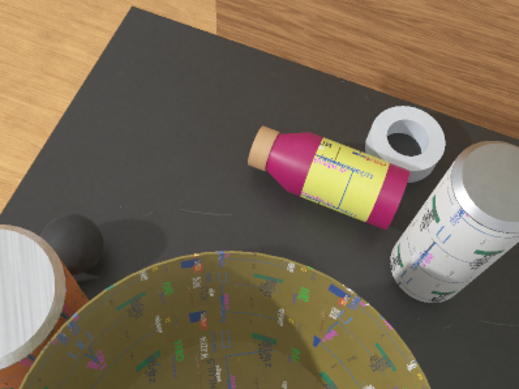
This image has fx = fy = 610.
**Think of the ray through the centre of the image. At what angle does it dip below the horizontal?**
64 deg

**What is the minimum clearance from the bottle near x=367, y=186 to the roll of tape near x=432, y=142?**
5mm

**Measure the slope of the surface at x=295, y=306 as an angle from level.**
82 deg

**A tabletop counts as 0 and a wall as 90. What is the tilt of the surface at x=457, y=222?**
90 deg

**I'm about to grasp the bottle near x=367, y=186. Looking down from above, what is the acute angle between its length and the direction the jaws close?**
21 deg

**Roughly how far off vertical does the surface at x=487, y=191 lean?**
90 deg

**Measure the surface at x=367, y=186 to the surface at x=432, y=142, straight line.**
80mm

